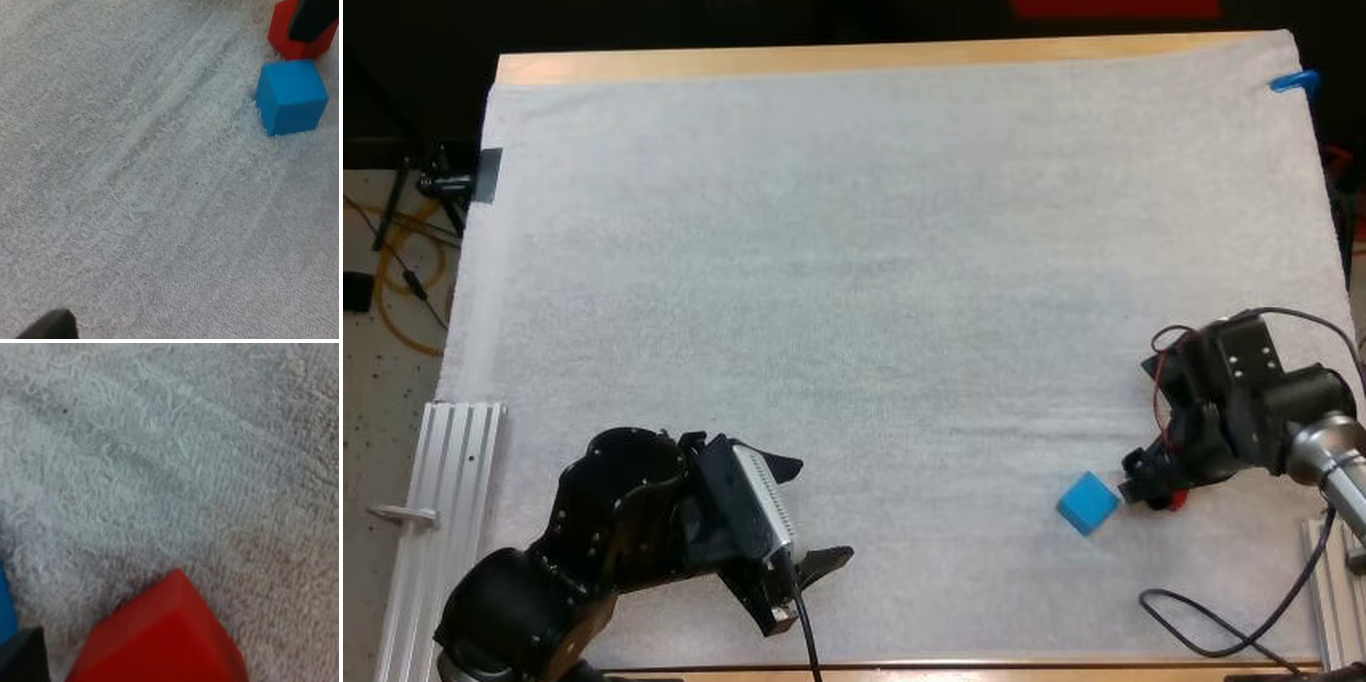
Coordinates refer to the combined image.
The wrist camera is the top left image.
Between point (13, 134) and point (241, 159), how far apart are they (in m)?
0.165

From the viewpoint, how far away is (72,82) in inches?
16.62

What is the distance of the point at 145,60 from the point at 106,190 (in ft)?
0.407

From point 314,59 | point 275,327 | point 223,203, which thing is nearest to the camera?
point 275,327

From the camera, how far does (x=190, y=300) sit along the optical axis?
1.073ft

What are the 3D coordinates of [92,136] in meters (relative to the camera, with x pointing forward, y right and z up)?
(0.395, -0.055, 0.024)

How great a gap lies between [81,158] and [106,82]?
0.073 metres

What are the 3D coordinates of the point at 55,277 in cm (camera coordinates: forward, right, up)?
(33.7, -7.0, -6.7)

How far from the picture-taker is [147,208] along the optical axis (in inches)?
14.26

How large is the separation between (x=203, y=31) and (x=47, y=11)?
0.436 ft

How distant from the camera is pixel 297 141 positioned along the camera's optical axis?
391 mm

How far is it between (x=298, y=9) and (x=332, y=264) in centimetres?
17.7

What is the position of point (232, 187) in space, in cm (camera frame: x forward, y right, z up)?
(37.0, 4.5, -1.3)

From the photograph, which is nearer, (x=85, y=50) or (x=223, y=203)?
(x=223, y=203)

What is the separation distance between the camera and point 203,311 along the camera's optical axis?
1.061ft

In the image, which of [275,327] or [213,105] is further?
[213,105]

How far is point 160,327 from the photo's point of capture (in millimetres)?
319

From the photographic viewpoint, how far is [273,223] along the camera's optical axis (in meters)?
0.355

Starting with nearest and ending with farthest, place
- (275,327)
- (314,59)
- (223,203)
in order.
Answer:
(275,327) < (223,203) < (314,59)

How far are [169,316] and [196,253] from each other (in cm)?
4.4

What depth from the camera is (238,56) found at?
1.432 ft

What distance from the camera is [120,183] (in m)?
0.373

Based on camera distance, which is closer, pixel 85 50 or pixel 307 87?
pixel 307 87
